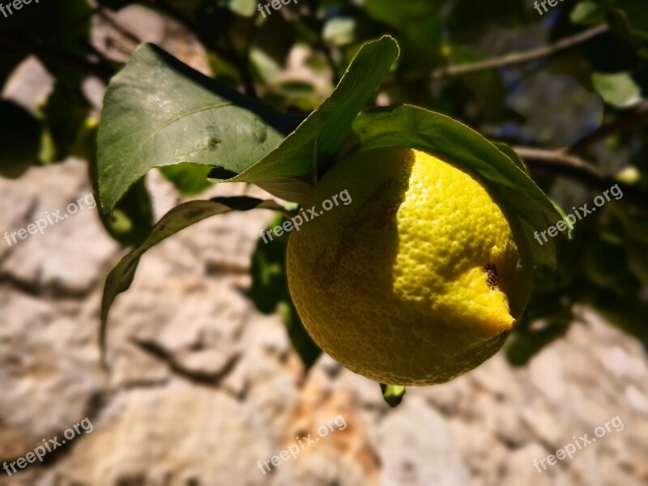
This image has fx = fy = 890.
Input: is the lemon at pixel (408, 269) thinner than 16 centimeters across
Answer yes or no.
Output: yes
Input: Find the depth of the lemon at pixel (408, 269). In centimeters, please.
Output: 26.0 centimeters
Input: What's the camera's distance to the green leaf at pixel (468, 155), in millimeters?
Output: 281 millimeters
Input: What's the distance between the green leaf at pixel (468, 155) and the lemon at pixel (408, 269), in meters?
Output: 0.046 meters
